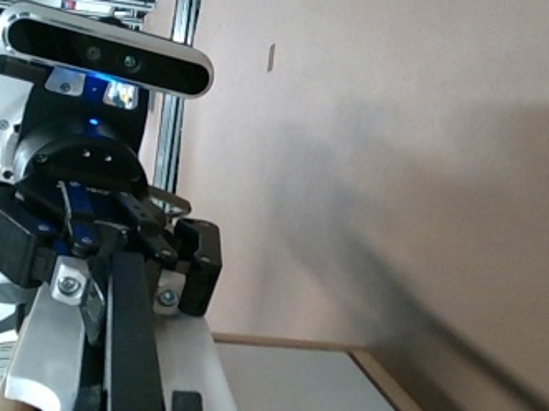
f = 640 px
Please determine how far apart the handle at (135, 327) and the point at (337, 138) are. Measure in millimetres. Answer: Approx. 339 millimetres.
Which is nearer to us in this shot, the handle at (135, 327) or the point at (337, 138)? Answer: The handle at (135, 327).
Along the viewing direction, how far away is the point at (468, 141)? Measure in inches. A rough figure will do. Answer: Approx. 13 inches.
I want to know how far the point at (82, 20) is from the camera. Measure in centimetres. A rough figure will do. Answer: Approx. 27 centimetres.
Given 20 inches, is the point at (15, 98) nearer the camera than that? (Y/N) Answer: Y.
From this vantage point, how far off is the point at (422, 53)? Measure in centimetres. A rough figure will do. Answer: Approx. 38 centimetres.
